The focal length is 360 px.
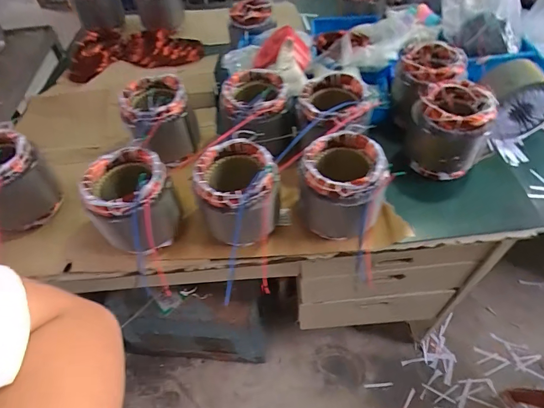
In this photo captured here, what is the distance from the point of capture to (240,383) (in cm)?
129.2

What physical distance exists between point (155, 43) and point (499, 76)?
0.953 m

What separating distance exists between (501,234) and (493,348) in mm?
846

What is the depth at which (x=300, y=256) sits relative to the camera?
2.341 feet

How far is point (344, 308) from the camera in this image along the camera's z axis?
3.374 ft

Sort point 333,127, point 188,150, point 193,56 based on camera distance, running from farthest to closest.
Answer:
point 193,56 → point 188,150 → point 333,127

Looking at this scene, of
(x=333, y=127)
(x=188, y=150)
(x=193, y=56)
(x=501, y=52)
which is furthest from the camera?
(x=193, y=56)

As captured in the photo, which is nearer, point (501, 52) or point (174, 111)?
point (174, 111)

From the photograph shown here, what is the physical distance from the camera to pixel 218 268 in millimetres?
720

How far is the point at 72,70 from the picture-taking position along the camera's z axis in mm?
1161

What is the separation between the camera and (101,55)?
1.163 m

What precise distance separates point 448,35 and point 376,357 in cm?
108.8

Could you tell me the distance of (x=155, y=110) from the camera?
2.361 feet

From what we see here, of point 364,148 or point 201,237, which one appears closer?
point 364,148

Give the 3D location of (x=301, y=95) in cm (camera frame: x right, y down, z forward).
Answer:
(6.2, -22.8, 74.8)

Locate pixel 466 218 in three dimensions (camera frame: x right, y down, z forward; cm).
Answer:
(40.0, 3.0, 73.1)

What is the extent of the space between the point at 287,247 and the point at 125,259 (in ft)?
1.056

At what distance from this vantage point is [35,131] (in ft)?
3.498

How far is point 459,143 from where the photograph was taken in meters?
0.696

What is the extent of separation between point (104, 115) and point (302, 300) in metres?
0.726

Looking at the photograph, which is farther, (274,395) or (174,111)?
(274,395)

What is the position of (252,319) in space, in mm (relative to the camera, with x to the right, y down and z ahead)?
(-56, 333, 1025)

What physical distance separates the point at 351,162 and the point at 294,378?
921 millimetres
